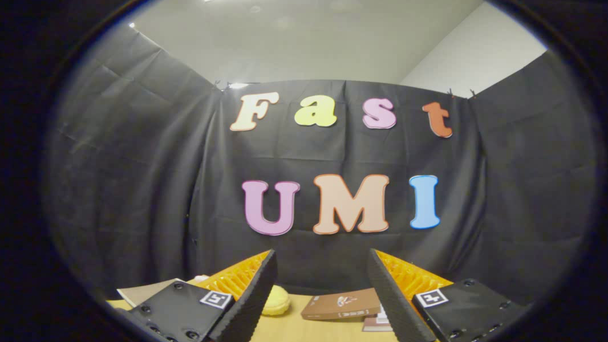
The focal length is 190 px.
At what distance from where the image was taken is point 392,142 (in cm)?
90.0

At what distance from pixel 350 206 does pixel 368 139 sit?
0.410 meters

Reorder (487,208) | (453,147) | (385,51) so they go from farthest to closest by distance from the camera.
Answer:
1. (385,51)
2. (453,147)
3. (487,208)

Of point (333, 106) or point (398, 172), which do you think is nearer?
point (398, 172)

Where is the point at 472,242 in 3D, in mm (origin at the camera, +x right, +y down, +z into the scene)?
(842, 413, 588)

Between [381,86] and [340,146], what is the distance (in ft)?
2.008

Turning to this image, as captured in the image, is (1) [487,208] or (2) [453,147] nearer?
(1) [487,208]

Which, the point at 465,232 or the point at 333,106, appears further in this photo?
the point at 333,106

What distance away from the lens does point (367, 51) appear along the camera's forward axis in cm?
179.2

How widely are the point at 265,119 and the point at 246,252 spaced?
0.864 metres

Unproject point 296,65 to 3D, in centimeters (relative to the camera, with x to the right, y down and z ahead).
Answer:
(-15.6, -163.9, 217.1)

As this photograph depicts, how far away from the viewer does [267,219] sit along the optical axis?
2.950 feet

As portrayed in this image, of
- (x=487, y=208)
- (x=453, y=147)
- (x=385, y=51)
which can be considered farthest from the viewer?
(x=385, y=51)

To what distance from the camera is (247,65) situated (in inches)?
83.49

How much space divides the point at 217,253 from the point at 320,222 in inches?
23.81

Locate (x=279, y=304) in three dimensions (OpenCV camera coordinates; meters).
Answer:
(-0.100, 0.498, 0.461)

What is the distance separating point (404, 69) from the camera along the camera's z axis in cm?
194.9

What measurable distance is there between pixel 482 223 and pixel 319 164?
0.965 meters

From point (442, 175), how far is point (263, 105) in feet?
3.800

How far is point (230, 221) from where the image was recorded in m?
0.908

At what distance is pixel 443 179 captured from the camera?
76.7 centimetres

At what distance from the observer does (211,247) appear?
0.849 meters

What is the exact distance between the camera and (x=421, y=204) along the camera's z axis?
0.759 m
